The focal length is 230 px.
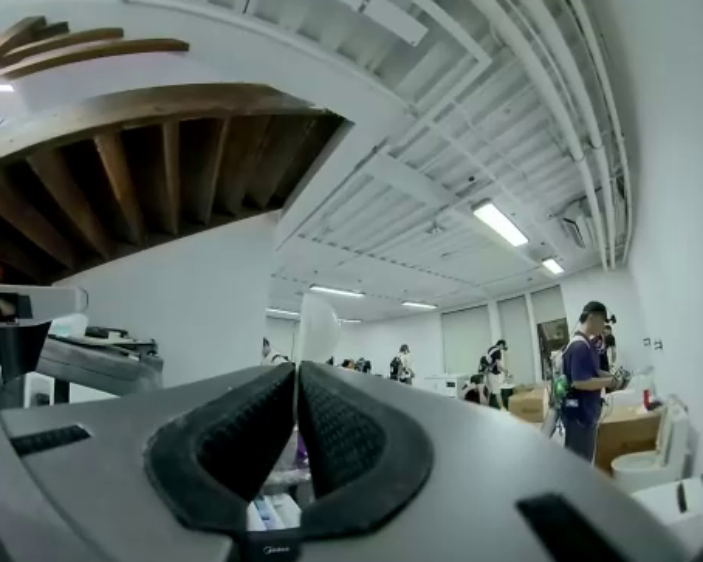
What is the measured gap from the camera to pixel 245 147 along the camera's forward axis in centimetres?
113.0

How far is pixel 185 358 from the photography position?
5.007ft

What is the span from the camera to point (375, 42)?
0.893 meters

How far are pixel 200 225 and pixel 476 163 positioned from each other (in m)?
2.211

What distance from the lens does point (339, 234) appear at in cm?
303.7

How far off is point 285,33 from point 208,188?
1.020 meters

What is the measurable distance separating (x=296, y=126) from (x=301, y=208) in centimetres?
86.4

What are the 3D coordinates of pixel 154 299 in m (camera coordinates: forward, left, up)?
(1.400, 1.485, -0.191)

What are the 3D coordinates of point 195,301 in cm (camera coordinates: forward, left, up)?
(163.0, 124.0, -19.6)

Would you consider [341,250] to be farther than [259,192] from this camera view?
Yes

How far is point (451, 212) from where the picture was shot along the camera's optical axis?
7.125 ft

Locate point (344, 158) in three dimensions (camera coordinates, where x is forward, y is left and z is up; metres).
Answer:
(1.443, 0.022, 0.814)

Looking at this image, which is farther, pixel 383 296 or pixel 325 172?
pixel 383 296

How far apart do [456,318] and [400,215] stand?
4.030 m

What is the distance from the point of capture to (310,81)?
893 mm

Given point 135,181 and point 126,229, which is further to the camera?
point 126,229

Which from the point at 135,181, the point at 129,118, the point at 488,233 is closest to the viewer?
the point at 129,118

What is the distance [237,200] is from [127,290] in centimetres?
113.2

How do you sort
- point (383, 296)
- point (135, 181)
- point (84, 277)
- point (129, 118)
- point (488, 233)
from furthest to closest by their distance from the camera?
point (383, 296) → point (488, 233) → point (84, 277) → point (135, 181) → point (129, 118)

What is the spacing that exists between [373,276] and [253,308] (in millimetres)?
2823

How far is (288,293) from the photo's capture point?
4.777 meters

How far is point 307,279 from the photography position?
4.565 m

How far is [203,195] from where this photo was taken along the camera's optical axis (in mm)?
1307
